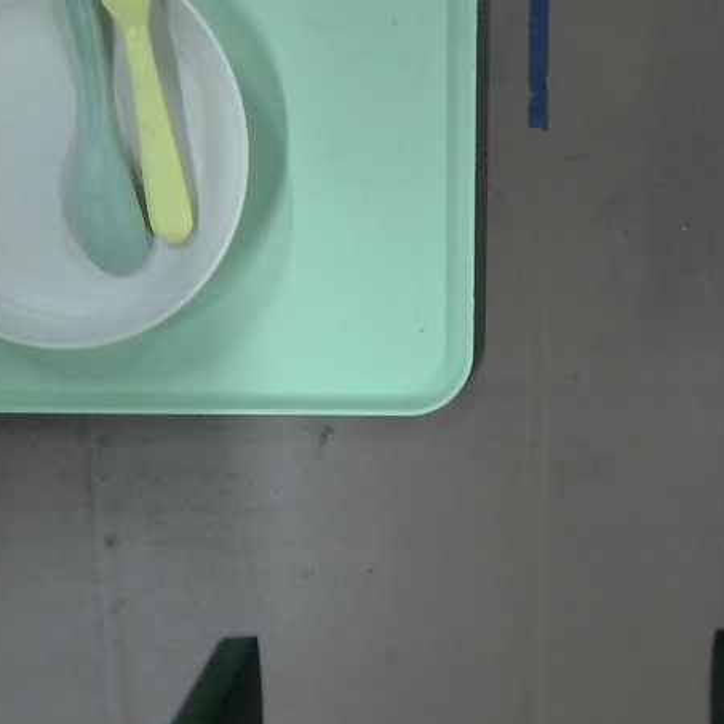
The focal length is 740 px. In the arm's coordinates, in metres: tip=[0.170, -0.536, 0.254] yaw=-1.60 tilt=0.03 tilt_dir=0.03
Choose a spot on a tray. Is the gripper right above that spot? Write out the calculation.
Tray: at (336, 307)
Spot straight below the gripper: (453, 453)
Error right in the image ≈ -0.062 m
Error up in the image ≈ 0.082 m
Image right, in the arm's axes = (cos(yaw), sin(yaw)) = (cos(-1.60), sin(-1.60)) = (-0.029, -1.000)
Image up, in the arm's axes = (-sin(yaw), cos(yaw)) = (1.000, -0.029)
Move = error right * image right + error up * image up = -0.062 * (-0.029, -1.000) + 0.082 * (1.000, -0.029) = (0.084, 0.060) m
Target = tip + move = (0.170, -0.536) + (0.084, 0.060) = (0.254, -0.476) m
Distance to move = sqrt(0.084^2 + 0.060^2) = 0.103 m
Lined up (within 0.02 m)? 0.103 >= 0.02, so no
